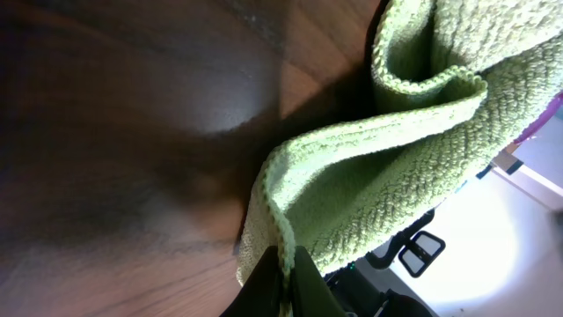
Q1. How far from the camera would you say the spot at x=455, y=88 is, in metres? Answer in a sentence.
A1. The spot at x=455, y=88 sits about 0.10 m away.

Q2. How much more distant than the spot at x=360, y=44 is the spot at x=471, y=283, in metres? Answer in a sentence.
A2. That's about 2.76 m.

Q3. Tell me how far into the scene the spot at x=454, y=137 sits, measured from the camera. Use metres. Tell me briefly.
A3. Roughly 0.11 m.

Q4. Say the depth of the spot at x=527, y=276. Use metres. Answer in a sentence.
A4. It's 2.73 m away.

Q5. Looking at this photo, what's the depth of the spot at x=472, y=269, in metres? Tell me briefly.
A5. Somewhere near 2.87 m.

